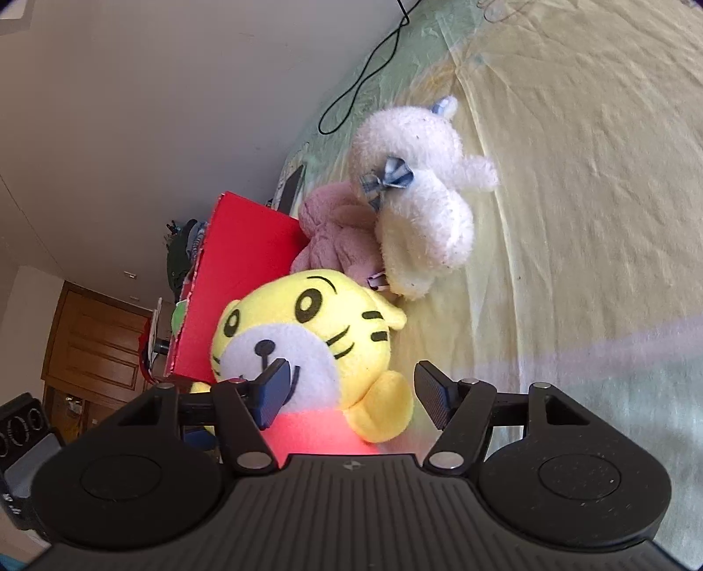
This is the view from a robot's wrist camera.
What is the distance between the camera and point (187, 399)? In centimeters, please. ~8.2 centimeters.
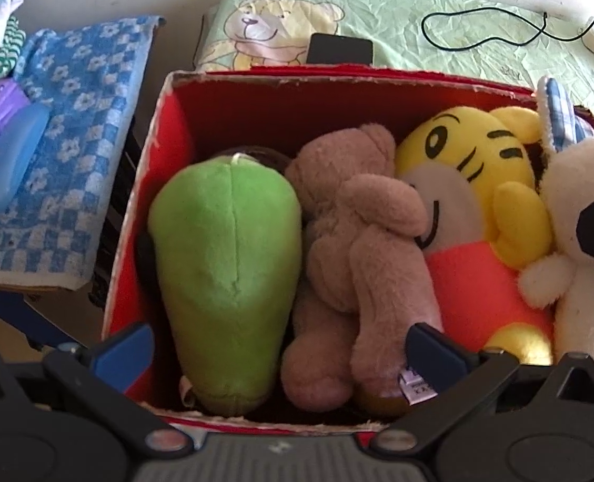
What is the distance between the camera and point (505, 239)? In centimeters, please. ~17.2 centimeters.
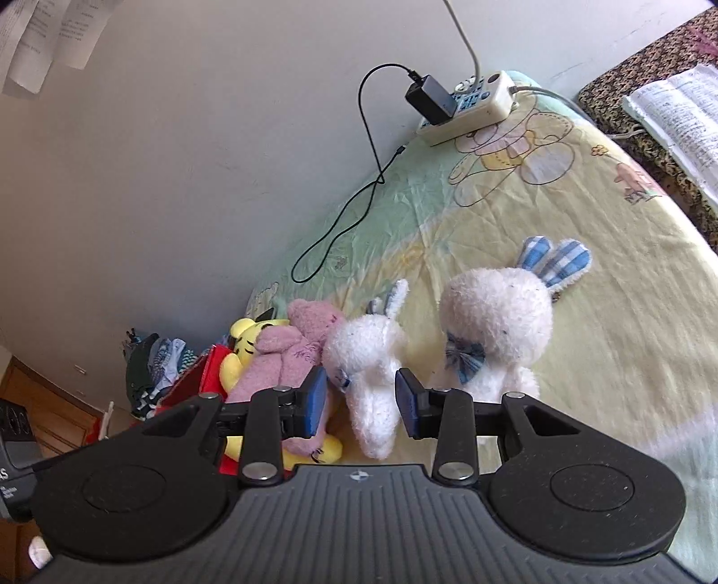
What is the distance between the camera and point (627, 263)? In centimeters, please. ~17.7 centimeters.
